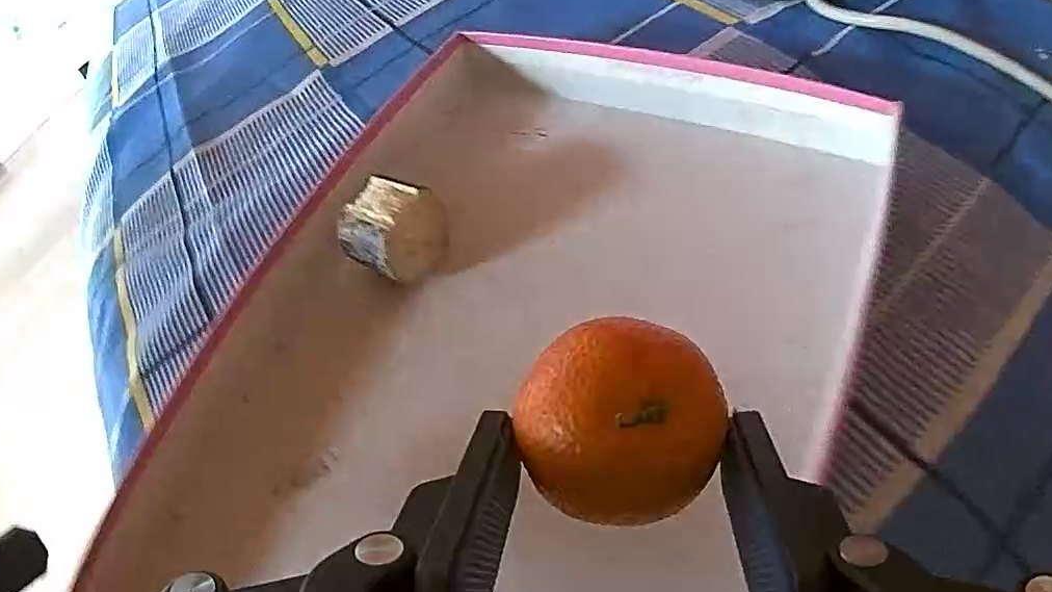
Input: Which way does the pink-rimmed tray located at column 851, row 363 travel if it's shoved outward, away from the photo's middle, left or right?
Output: Right
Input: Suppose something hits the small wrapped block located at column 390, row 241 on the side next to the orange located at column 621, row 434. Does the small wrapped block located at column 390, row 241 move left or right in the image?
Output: Left
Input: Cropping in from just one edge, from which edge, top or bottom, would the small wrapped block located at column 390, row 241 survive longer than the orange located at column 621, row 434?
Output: Bottom
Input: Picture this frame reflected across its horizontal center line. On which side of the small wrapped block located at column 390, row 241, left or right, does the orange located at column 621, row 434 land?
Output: Right
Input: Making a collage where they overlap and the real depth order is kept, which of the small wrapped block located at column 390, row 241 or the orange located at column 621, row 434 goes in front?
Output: The orange
